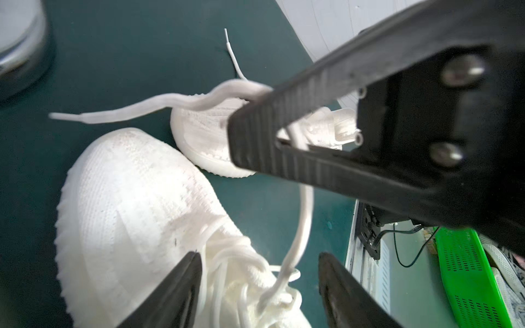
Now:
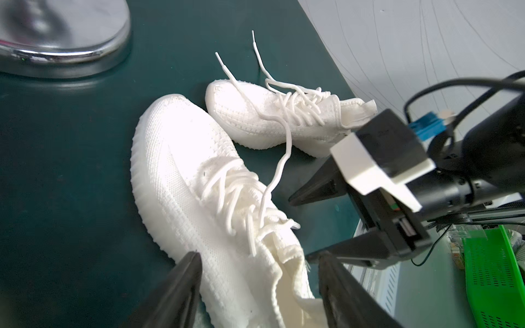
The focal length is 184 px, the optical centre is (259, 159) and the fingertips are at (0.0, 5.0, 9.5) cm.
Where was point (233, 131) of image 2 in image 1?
[210, 163]
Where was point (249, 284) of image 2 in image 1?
out of view
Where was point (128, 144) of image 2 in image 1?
[51, 216]
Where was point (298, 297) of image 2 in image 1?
out of view
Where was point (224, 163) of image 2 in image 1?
[203, 223]
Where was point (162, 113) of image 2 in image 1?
[105, 162]
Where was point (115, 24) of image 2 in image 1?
[19, 25]
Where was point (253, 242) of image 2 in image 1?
out of view
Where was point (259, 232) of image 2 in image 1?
[259, 325]
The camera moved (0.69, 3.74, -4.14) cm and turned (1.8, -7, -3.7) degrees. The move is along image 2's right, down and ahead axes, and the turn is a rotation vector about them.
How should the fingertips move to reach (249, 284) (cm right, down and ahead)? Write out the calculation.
Match in image 1: out of view, so can't triangulate
Depth ≈ 12.6 cm
Right of the camera ≈ -0.7 cm
Down from the camera ≈ 8.1 cm
From the fingertips = (right, down, depth) - fingertips = (-0.7, 8.1, 12.6) - (0.0, 5.0, 9.5) = (-0.7, 3.1, 3.1) cm
Between the fingers? no
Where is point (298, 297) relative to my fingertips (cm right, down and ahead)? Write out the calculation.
Match in image 1: out of view, so can't triangulate
Depth ≈ 12.3 cm
Right of the camera ≈ 2.6 cm
Down from the camera ≈ 8.7 cm
From the fingertips = (right, down, depth) - fingertips = (2.6, 8.7, 12.3) - (0.0, 5.0, 9.5) = (2.6, 3.7, 2.8) cm
Between the fingers? no
